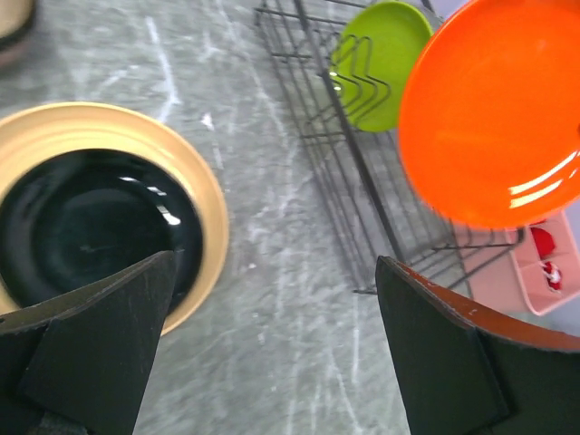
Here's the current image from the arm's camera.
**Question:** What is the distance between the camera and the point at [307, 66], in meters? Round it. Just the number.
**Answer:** 0.49

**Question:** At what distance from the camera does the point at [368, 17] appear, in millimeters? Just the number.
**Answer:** 430

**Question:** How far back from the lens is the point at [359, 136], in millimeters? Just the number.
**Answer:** 507

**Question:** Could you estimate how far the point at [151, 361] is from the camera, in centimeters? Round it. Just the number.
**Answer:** 13

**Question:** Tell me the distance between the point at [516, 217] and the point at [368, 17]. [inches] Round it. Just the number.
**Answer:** 13

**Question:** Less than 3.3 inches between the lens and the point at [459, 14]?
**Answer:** no

